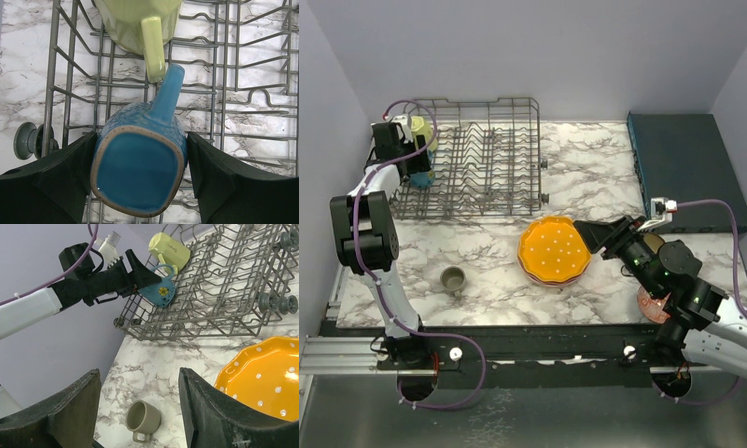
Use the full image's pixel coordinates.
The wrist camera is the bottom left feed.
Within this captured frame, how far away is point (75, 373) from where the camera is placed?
0.79 m

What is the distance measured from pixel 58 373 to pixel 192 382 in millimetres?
715

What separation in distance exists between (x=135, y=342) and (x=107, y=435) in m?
0.29

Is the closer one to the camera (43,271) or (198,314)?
(198,314)

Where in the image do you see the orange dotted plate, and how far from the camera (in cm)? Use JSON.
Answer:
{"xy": [283, 385], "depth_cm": 31.1}

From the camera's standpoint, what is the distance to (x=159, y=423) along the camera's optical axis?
510mm

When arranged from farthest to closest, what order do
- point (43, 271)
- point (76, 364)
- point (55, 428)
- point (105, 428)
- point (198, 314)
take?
point (76, 364), point (43, 271), point (105, 428), point (198, 314), point (55, 428)

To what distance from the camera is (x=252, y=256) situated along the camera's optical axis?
54.7 cm

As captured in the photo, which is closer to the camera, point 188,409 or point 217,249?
point 188,409

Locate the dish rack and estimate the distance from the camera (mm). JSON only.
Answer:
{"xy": [228, 275], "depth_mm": 582}

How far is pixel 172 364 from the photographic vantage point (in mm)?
576

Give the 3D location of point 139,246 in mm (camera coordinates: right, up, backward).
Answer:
(-37, 351, -948)

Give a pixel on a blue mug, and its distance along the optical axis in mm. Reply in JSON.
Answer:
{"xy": [159, 288], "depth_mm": 676}

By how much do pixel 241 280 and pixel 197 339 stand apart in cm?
16.4

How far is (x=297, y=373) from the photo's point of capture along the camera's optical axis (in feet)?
0.99

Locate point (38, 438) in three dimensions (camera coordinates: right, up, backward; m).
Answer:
(-0.032, -0.030, -0.069)

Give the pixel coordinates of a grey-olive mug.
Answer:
(143, 417)

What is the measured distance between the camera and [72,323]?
786mm

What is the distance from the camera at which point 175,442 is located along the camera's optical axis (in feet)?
1.50

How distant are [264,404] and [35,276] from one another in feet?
2.29

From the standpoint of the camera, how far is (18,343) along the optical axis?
0.69 metres
